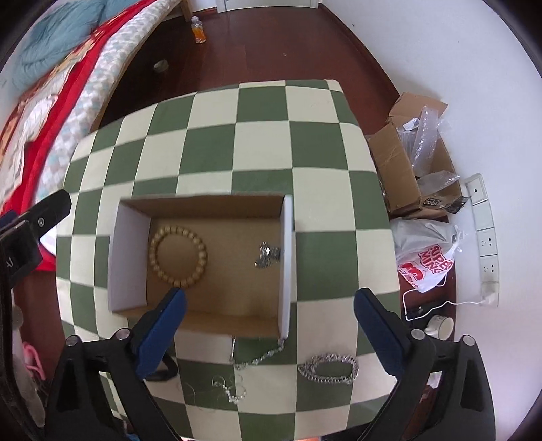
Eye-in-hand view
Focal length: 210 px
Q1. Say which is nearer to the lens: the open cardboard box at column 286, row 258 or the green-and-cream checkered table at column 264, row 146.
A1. the open cardboard box

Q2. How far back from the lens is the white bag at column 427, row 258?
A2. approx. 47.3 cm

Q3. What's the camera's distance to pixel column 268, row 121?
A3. approx. 26.4 cm

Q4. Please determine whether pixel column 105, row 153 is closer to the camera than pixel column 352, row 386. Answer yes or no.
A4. no

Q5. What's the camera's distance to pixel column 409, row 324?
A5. approx. 58.1 cm

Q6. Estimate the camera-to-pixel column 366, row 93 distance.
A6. approx. 80.5 cm

